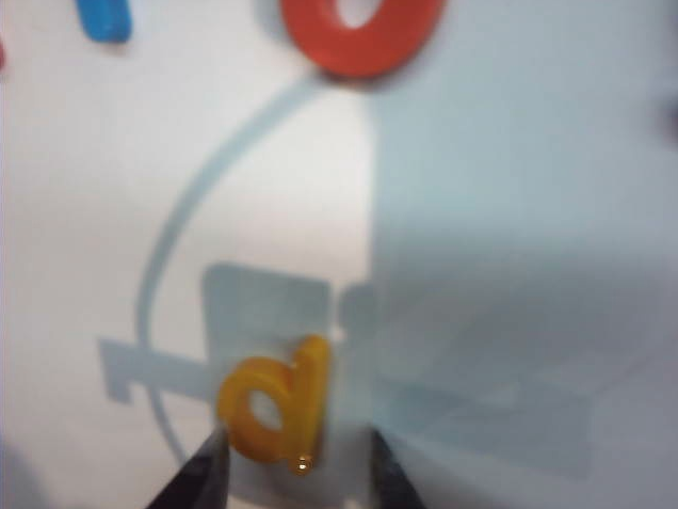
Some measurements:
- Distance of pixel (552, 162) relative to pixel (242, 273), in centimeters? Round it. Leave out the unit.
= 6
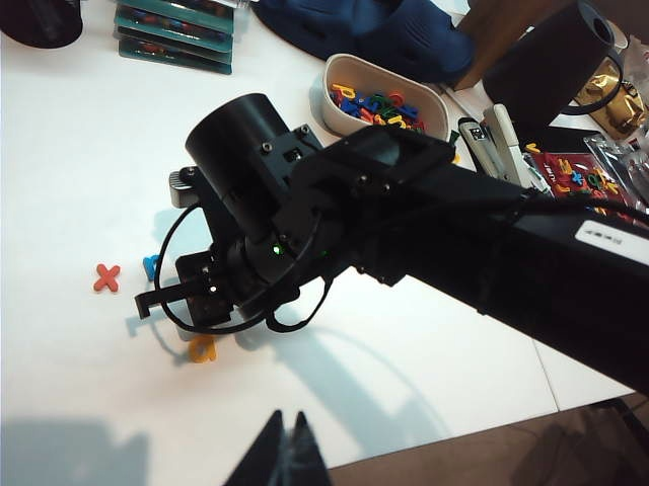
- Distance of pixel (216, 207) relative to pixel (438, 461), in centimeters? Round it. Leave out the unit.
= 117
